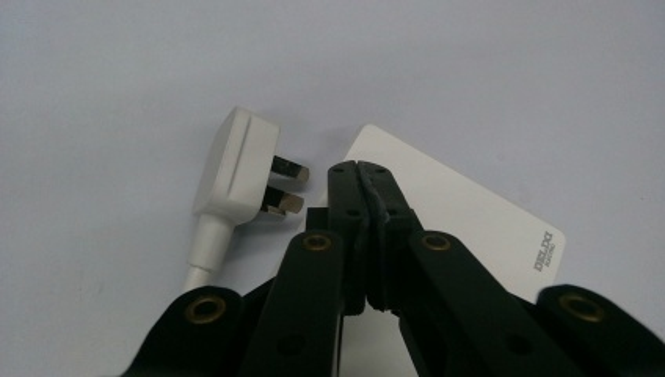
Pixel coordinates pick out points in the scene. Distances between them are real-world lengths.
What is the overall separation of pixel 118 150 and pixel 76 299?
0.057m

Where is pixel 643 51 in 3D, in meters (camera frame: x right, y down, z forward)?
(0.172, -0.076, 0.187)

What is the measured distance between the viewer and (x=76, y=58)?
145 mm

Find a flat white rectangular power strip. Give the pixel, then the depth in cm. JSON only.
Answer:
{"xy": [471, 219], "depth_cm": 12.0}

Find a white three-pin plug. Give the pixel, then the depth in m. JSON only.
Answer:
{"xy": [239, 168], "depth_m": 0.105}

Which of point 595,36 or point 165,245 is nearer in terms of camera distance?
point 165,245

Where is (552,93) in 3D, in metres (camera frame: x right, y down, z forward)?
(0.112, -0.048, 0.171)

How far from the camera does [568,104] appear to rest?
171 mm

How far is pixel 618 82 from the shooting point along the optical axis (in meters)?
0.179

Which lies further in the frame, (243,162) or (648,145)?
(648,145)

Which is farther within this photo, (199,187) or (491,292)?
(199,187)

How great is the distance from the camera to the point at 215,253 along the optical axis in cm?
11.0

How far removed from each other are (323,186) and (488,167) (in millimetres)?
76

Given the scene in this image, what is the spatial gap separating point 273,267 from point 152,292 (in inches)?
1.80

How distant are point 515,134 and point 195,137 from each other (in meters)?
0.146

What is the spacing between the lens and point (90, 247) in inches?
4.89

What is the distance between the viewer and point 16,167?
12.9cm

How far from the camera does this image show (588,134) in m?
0.167

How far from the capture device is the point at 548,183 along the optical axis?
156mm
